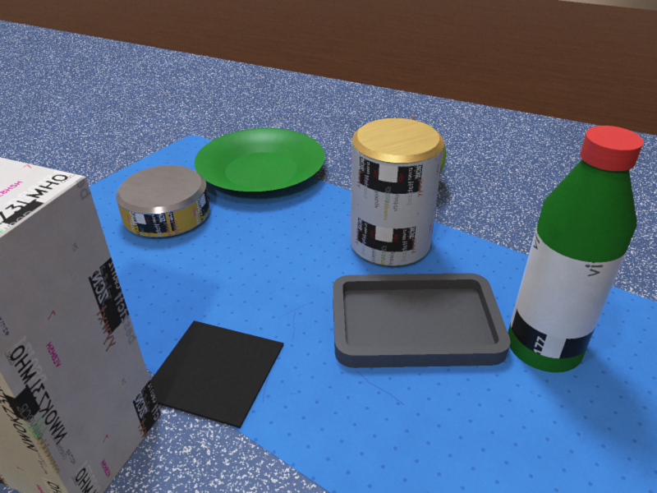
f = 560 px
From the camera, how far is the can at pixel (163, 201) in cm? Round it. 51 cm
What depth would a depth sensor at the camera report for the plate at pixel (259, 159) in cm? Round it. 64 cm
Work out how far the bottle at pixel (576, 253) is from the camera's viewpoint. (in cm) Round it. 34 cm
